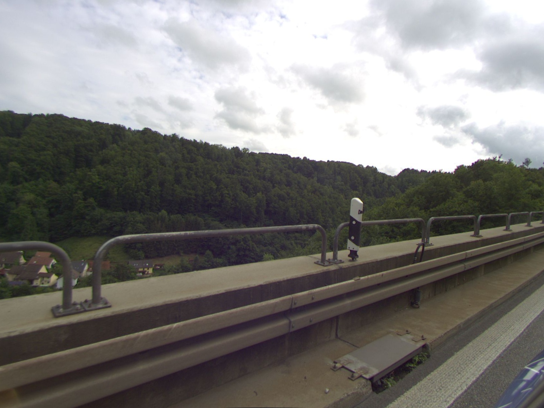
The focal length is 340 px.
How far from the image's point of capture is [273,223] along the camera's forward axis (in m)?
2.97

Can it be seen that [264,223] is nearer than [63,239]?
No

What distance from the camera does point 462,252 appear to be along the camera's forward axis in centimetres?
525

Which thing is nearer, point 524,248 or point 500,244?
point 500,244

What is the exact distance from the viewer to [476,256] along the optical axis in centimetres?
591

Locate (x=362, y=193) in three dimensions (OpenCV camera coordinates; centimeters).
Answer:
(98, -11, 366)

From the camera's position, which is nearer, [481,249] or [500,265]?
[481,249]

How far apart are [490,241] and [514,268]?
111cm

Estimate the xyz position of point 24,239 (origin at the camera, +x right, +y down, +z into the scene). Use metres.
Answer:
(-1.30, 0.18, 1.74)

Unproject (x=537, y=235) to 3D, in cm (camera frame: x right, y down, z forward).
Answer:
(686, 78, 888)

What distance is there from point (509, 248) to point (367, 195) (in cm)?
545

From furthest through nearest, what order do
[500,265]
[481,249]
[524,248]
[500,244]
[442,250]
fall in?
[524,248]
[500,265]
[500,244]
[481,249]
[442,250]

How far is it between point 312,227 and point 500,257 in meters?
5.83

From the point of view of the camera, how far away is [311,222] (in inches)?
129

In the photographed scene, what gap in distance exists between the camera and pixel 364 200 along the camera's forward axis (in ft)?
12.1

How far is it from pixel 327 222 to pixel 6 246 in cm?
253

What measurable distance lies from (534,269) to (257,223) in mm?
7269

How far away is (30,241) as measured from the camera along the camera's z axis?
1.75m

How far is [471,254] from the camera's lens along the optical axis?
18.2ft

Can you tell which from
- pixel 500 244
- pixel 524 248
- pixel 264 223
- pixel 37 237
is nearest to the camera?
pixel 37 237

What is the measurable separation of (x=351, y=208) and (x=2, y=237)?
3.02 m

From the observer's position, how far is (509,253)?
7.07 m

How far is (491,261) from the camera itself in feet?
22.4
